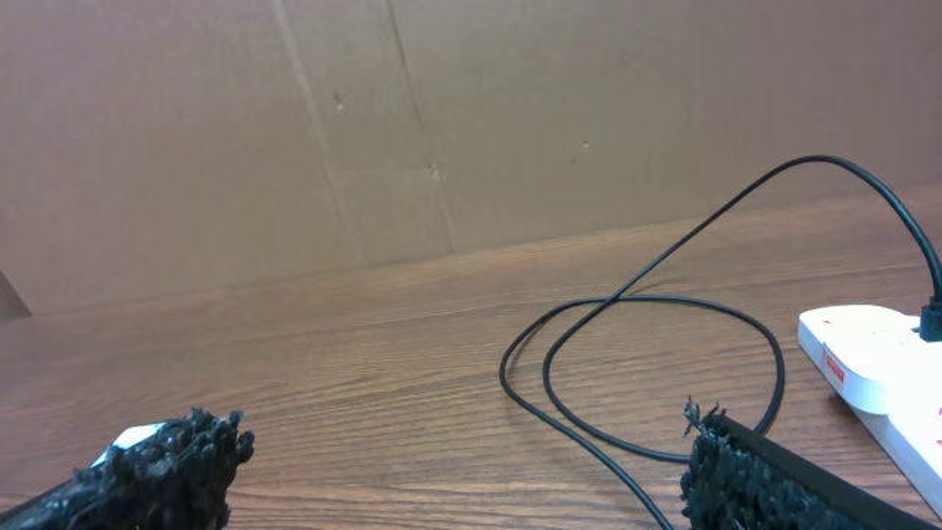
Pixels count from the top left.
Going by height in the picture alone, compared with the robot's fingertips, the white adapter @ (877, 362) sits higher.
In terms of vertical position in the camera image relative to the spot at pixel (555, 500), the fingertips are further up.
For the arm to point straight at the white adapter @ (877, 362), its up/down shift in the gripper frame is 8.9cm down.
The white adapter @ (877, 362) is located 28.6cm from the end effector's fingertips.
